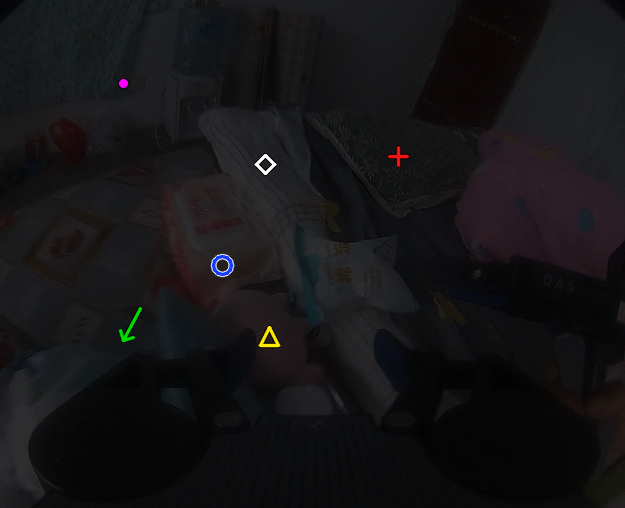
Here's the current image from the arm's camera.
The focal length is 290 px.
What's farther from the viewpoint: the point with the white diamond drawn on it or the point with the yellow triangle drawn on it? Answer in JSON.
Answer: {"value": "point with the white diamond drawn on it"}
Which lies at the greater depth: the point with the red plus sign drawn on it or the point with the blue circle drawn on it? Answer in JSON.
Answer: {"value": "point with the red plus sign drawn on it"}
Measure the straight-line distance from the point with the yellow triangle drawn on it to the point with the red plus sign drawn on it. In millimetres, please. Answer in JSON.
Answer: {"value_mm": 453}
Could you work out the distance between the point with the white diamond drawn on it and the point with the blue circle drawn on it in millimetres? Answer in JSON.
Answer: {"value_mm": 173}
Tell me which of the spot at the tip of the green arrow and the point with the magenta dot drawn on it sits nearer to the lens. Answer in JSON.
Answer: {"value": "spot at the tip of the green arrow"}
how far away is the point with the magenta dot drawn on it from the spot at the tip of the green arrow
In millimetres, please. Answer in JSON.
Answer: {"value_mm": 1596}
